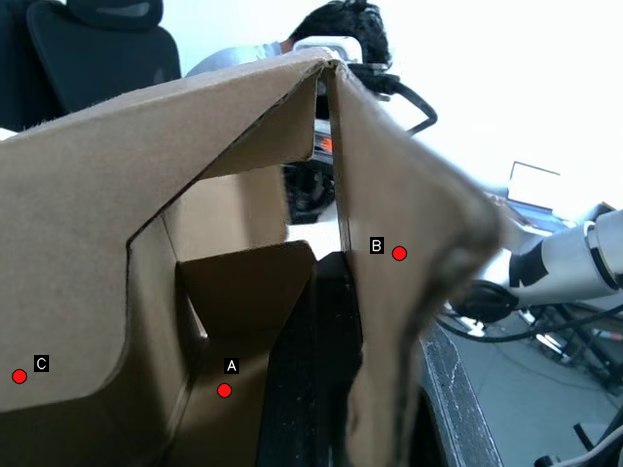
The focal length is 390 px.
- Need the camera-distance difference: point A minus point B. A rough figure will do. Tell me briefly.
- By about 5 cm.
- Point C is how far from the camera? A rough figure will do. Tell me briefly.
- I'd estimate 7 cm.
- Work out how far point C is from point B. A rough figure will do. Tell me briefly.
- Best guess: 8 cm.
